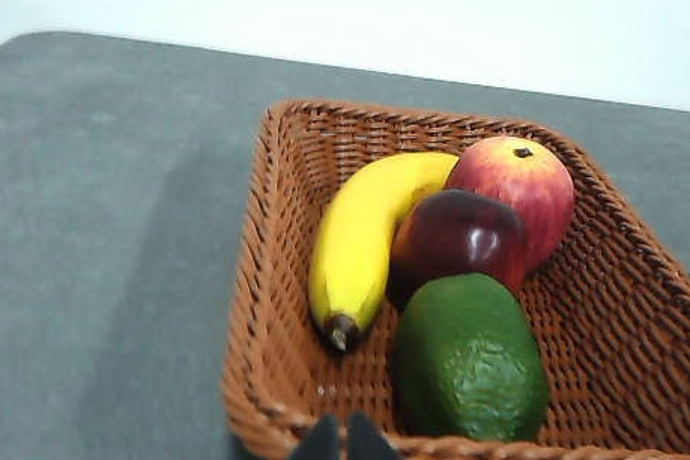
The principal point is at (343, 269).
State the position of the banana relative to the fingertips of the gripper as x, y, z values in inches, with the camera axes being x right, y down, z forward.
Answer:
(0.3, -1.8, 8.0)
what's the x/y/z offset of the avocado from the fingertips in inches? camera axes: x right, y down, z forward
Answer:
(1.7, 0.1, 4.7)
